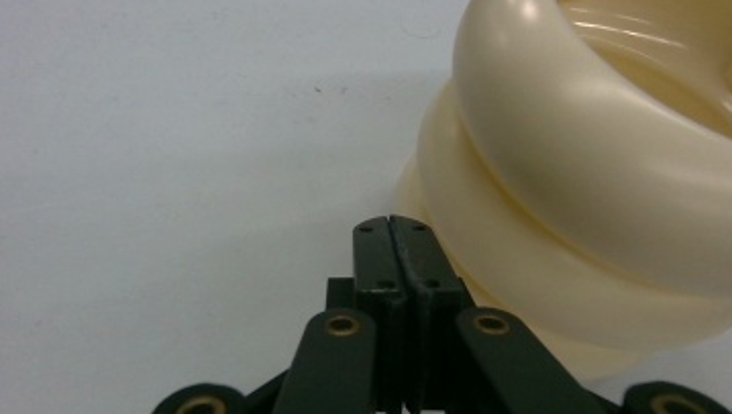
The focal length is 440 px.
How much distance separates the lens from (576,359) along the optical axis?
129mm

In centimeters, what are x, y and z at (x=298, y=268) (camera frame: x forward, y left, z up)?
(16.1, 2.5, -2.2)

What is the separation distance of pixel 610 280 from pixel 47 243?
0.177 metres

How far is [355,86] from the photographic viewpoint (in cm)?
22.1

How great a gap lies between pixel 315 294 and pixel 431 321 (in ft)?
0.280

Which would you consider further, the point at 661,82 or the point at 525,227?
the point at 661,82

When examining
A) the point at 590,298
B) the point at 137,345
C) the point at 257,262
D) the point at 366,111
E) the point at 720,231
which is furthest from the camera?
the point at 366,111

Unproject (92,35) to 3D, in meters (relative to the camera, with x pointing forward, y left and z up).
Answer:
(0.220, 0.138, 0.086)

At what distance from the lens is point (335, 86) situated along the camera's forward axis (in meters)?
0.219

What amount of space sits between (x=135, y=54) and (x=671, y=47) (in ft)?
0.748

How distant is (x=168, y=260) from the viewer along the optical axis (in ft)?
0.520

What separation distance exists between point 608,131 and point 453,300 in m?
0.038

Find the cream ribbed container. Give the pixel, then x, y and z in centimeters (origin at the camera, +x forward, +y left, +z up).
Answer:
[614,170], at (7.2, -4.0, 0.6)

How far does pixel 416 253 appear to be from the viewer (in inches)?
3.60

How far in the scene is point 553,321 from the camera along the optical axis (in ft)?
0.318

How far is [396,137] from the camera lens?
20.6cm

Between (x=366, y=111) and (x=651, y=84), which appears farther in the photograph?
(x=366, y=111)

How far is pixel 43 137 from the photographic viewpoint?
18.2 centimetres
